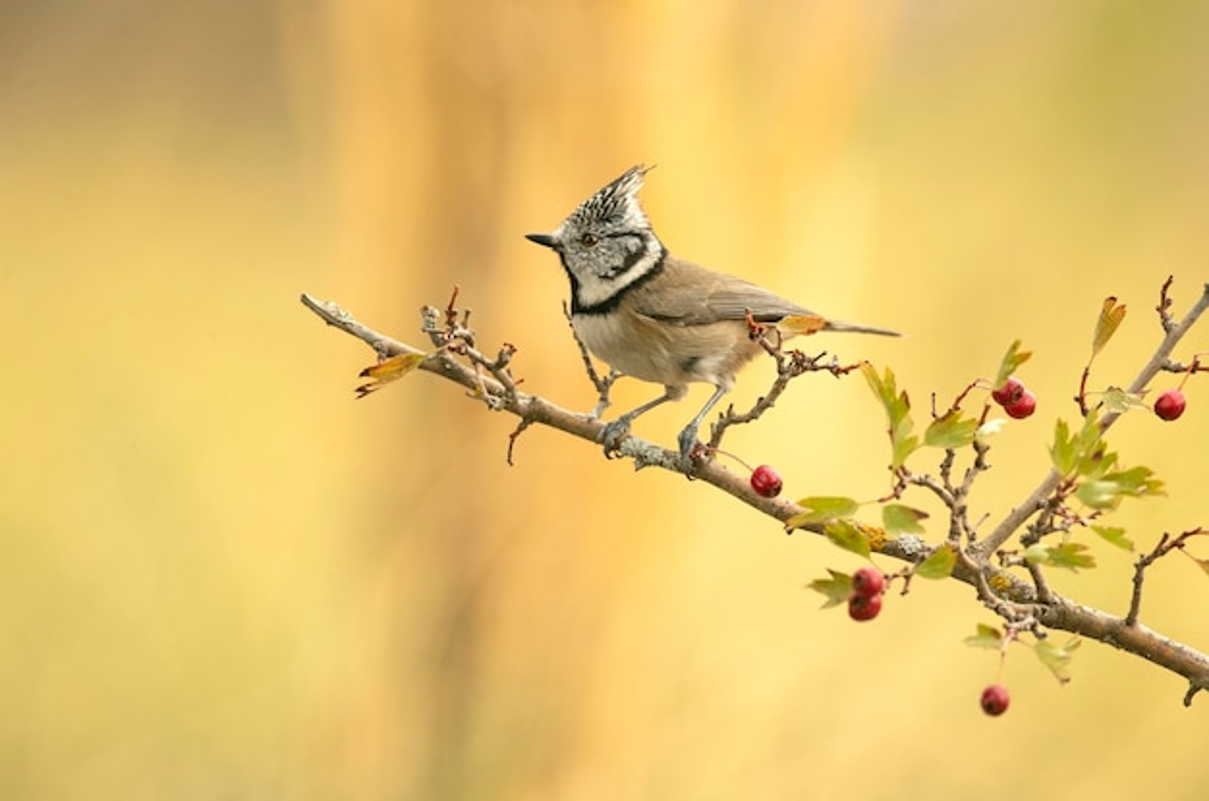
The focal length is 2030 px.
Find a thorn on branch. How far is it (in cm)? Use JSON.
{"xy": [591, 369], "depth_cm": 54.2}
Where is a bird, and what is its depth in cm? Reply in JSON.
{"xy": [661, 307], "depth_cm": 66.5}
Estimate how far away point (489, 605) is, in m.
0.830
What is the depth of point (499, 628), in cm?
83.0
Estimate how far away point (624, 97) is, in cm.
81.7
